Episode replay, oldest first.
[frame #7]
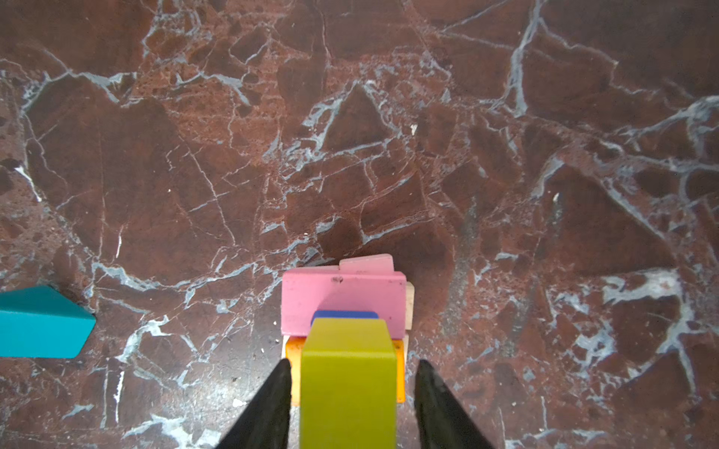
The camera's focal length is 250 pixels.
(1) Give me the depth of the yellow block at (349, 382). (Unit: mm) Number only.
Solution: 77
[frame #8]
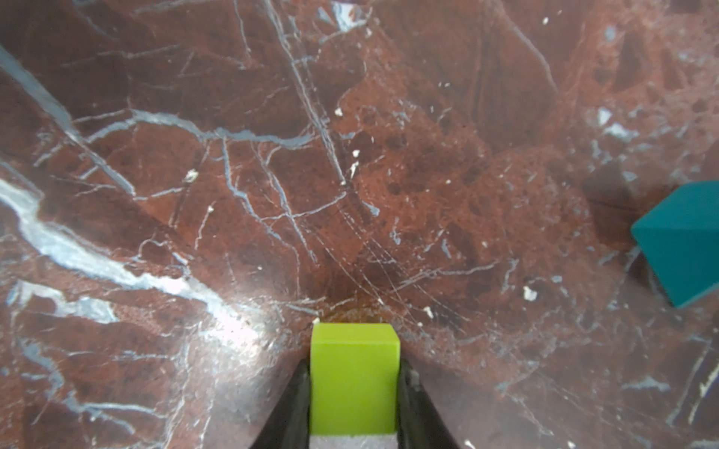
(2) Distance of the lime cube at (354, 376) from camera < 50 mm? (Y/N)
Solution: N
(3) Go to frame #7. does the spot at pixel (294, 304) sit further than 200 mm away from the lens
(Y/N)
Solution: N
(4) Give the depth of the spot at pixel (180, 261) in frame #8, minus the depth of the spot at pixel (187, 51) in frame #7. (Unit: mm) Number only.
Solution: -75
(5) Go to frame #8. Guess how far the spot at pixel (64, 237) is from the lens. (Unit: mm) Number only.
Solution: 92
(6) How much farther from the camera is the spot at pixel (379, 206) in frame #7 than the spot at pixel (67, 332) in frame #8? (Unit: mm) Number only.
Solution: 75
